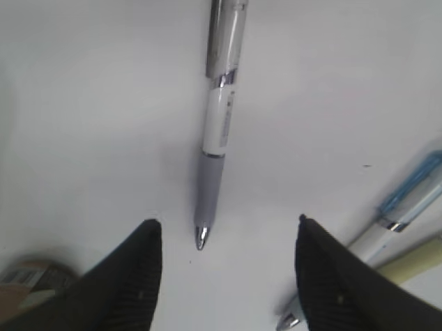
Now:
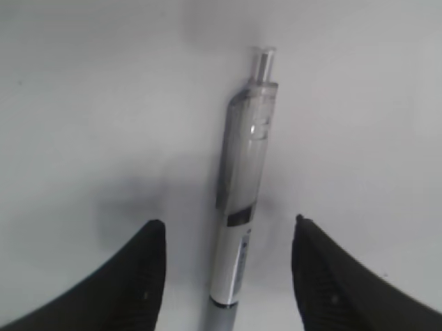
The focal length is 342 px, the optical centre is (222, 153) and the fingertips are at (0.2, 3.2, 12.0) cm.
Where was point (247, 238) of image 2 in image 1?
[231, 99]
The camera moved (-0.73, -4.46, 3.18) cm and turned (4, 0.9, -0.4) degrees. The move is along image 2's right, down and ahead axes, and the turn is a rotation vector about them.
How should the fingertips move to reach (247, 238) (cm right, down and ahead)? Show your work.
Same point in image 1: (231, 99)
Lens distortion: small
With the camera's turn undone = (231, 99) rotated by (-4, -0.9, 0.4) degrees = (226, 123)
Shift in y = 123 − 238 = -115 px
Pixels from centre = 123 − 153 = -30 px
Depth = (focal length × move down − pixels from centre × move ahead) / shift = (342 × (-4.46) − (-30) × 3.18) / (-115) = (-1525.32 − (-95.4)) / (-115) = -1429.92 / (-115) = 12.4 cm
Right of the camera = (x − centre x) × depth / focal length = (247 − 222) × 12.4 / 342 = 0.9 cm
Down from the camera = (y − centre y) × depth / focal length = (238 − 153) × 12.4 / 342 = 3.1 cm
From the fingertips = (right, down, depth) − fingertips = (0.9, 3.1, 12.4) − (0.2, 3.2, 12.0) = (0.7, -0.1, 0.4) cm
If I closed now, would that point be between the fingertips? yes
